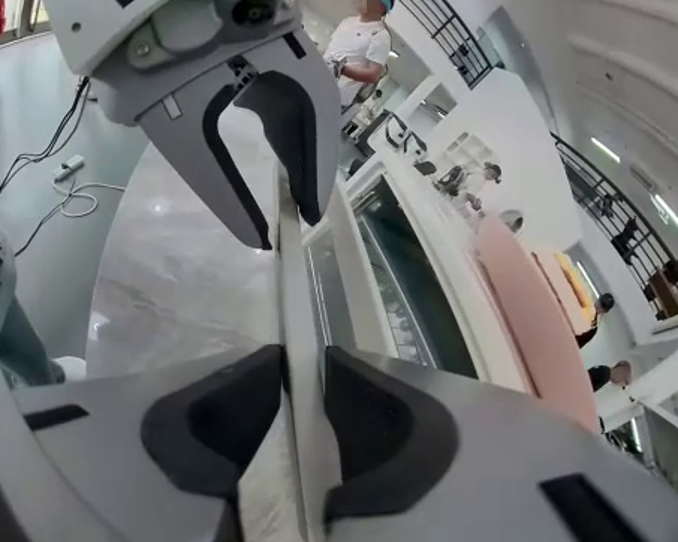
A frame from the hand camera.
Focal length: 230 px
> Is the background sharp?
No, the background looks soft and is warped by the wide-angle lens.
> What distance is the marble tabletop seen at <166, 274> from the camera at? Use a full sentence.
Looking through the camera, the marble tabletop seen at <166, 274> is about 24.9 cm away.
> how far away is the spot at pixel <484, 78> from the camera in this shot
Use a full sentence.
The picture puts the spot at pixel <484, 78> at a depth of 330.1 cm.
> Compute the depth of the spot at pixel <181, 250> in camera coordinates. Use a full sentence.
The distance from the camera to the spot at pixel <181, 250> is 27.9 cm.
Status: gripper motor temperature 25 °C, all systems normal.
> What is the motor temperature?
The gripper motor temperature is 25 °C.
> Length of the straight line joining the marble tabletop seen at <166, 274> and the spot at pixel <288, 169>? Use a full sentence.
distance from the marble tabletop seen at <166, 274> to the spot at pixel <288, 169> is roughly 23.6 cm
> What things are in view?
Gripper jaws, people, cables, railings, a glossy surface, a pink panel
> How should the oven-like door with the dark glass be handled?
Gently, without hitting the glass
